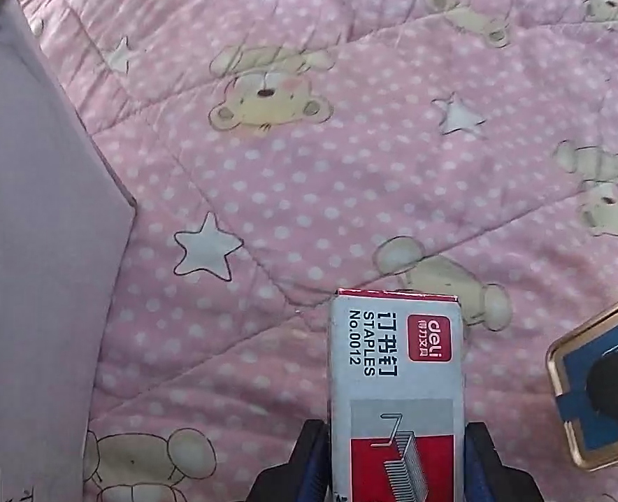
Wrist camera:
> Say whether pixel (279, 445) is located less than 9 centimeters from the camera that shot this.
nope
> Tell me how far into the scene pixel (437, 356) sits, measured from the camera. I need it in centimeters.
about 11.0 centimeters
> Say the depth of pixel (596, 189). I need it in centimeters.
about 18.6 centimeters
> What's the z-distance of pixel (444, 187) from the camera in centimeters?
about 18.0 centimeters
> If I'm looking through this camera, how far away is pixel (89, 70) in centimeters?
about 19.7 centimeters
